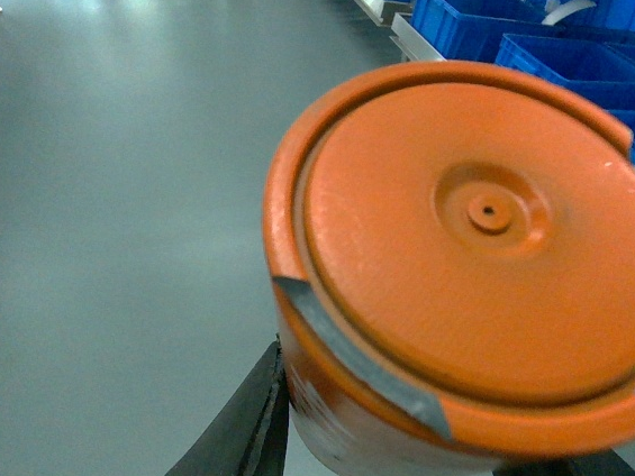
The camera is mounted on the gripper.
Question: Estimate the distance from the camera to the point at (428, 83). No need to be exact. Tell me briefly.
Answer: About 7cm from the camera.

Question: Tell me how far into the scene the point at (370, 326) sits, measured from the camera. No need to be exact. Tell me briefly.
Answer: Roughly 6cm.

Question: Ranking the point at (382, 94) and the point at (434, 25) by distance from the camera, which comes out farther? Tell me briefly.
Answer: Looks like the point at (434, 25).

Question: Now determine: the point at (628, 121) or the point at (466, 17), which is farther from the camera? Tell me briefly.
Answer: The more distant is the point at (466, 17).

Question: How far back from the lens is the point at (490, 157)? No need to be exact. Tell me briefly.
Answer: The point at (490, 157) sits about 6cm away.

